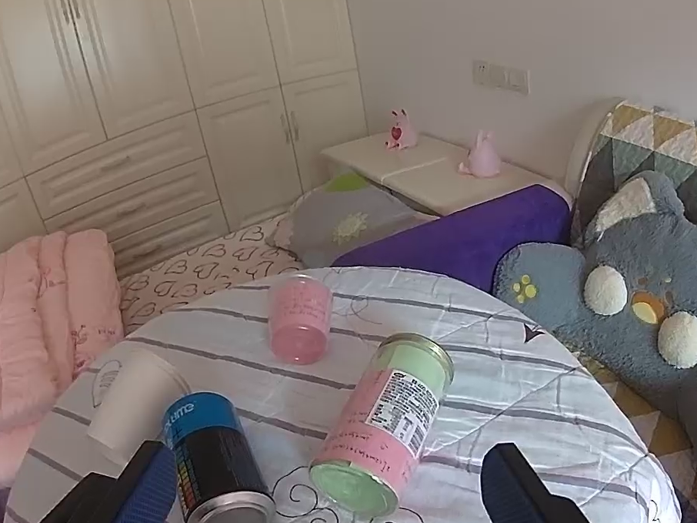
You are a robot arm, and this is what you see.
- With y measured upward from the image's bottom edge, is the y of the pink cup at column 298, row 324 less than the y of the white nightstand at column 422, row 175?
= yes
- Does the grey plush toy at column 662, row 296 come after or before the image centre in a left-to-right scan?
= after
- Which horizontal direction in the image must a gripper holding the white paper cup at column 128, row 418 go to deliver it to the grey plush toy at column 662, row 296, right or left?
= right
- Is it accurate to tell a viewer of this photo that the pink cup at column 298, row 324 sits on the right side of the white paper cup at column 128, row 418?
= yes
